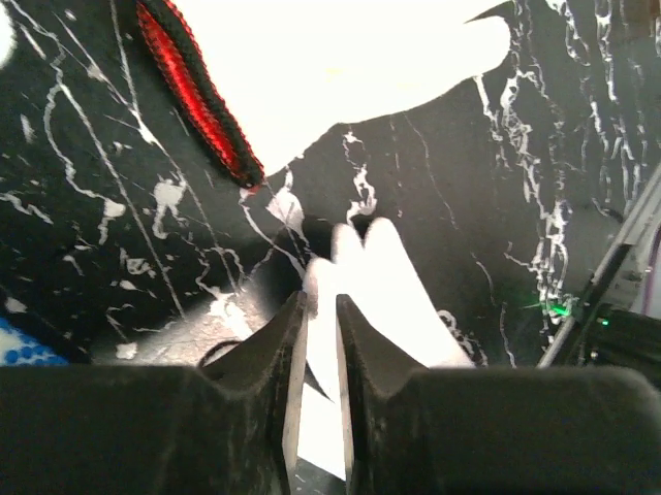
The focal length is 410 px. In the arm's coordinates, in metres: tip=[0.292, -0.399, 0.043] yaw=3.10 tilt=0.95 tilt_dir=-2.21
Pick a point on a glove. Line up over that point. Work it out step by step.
Glove: pixel (296, 67)
Spot straight below the gripper: (313, 299)
Error right in the image ≈ 0.000 m
Error up in the image ≈ 0.086 m
Image right, in the arm's axes = (cos(yaw), sin(yaw)) = (cos(3.10), sin(3.10)) = (-0.999, 0.042)
Image up, in the arm's axes = (-sin(yaw), cos(yaw)) = (-0.042, -0.999)
Move = error right × image right + error up × image up = 0.000 × (-0.999, 0.042) + 0.086 × (-0.042, -0.999) = (-0.004, -0.086) m
New position = tip + move = (0.292, -0.399) + (-0.004, -0.086) = (0.288, -0.485) m
Length of the move = √((-0.004)² + (-0.086)²) = 0.086 m
Already lined up (within 0.02 m)? 0.086 ≥ 0.02, so no
